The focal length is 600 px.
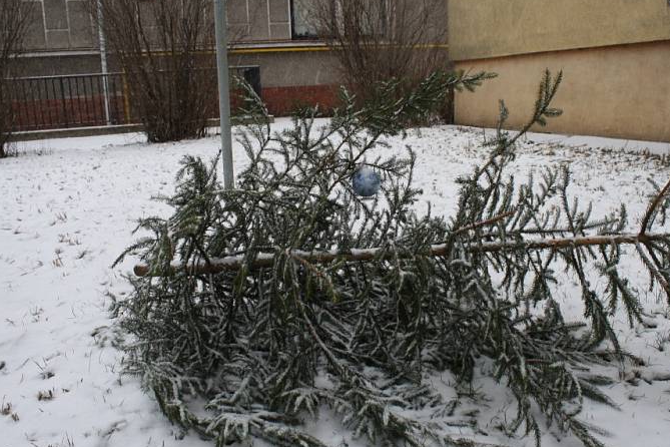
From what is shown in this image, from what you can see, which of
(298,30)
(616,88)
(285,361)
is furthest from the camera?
(298,30)

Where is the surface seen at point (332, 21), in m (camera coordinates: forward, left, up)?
(12.97, 0.04, 4.34)

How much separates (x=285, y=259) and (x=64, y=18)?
20.5m

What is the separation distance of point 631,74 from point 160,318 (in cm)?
955

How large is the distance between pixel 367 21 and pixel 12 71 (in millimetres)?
6960

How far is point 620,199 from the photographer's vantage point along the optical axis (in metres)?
5.99

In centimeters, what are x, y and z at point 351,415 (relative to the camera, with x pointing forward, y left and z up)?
(245, -7, -78)

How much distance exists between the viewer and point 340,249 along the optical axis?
2.69m

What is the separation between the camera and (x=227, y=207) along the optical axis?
282 centimetres

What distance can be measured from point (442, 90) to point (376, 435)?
1607mm

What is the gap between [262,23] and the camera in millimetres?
20816

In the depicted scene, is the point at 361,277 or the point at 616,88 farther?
the point at 616,88

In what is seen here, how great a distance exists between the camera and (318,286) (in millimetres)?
2581

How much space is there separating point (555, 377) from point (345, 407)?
2.97 ft

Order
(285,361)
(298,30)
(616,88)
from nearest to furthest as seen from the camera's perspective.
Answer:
(285,361)
(616,88)
(298,30)

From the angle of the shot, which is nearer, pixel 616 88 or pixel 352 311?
pixel 352 311

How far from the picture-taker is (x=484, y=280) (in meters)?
2.67

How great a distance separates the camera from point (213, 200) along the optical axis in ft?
9.31

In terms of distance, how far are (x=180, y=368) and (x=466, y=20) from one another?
496 inches

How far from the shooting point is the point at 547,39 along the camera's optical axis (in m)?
11.3

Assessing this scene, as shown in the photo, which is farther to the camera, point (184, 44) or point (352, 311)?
point (184, 44)

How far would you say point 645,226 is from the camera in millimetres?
2605

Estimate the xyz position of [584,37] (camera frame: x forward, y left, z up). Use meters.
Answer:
(10.53, -4.40, 3.28)
